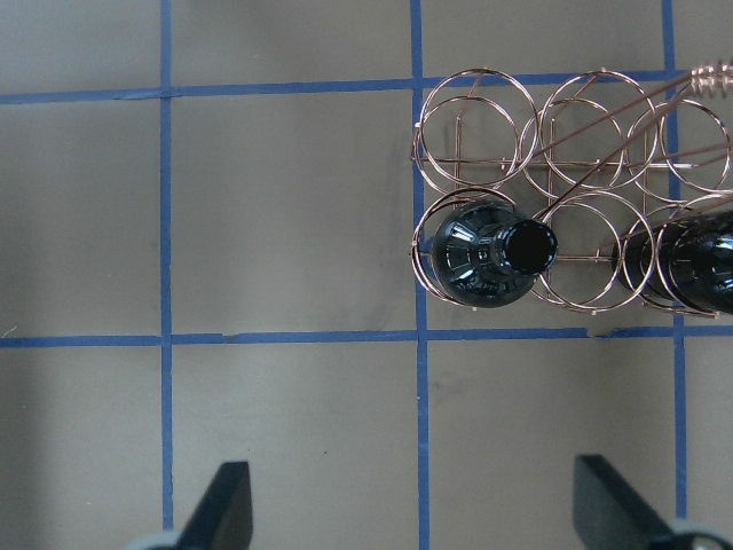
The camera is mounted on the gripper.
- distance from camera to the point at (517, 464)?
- 49.7 centimetres
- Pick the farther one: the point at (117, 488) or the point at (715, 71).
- The point at (117, 488)
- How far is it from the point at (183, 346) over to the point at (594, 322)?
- 39.1 centimetres
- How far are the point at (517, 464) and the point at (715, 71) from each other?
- 40.0 centimetres
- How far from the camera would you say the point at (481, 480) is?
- 49.8 centimetres
